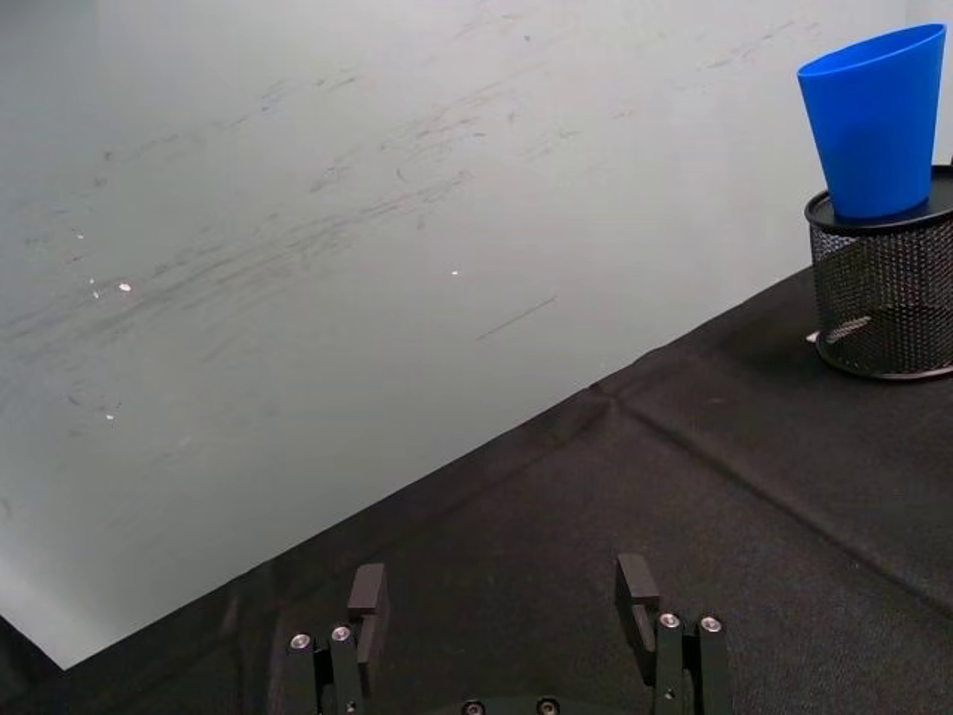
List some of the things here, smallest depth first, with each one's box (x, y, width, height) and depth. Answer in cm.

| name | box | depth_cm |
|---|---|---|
| blue plastic cup | [798, 24, 148, 195] | 28.2 |
| black mesh basket | [806, 167, 147, 213] | 31.4 |

